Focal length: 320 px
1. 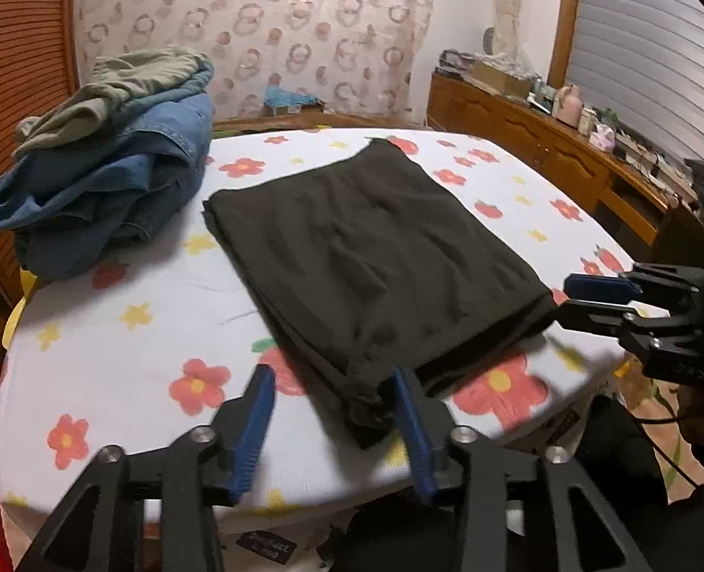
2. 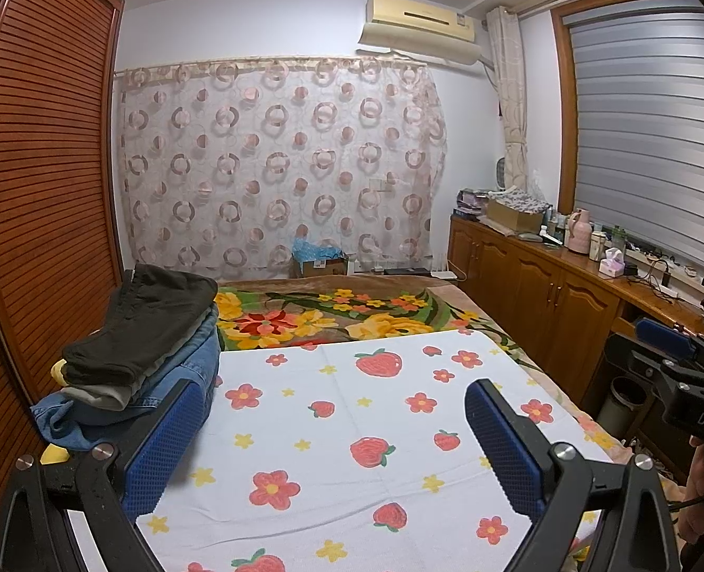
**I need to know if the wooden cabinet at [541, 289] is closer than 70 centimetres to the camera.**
nope

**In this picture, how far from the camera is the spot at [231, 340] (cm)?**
105.9

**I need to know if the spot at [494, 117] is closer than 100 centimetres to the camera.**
nope

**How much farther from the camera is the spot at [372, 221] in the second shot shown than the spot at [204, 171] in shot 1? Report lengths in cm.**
189.8

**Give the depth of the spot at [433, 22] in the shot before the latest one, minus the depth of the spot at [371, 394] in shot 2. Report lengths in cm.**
118.3

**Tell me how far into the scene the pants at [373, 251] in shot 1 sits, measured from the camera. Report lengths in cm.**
23.9

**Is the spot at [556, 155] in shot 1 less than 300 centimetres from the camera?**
yep

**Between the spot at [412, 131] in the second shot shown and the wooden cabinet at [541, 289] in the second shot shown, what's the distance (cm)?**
136.6

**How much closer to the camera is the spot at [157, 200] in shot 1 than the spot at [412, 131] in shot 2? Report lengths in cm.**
184.7

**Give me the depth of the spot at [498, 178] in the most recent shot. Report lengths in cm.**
220.5

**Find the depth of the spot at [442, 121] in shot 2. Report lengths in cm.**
208.7

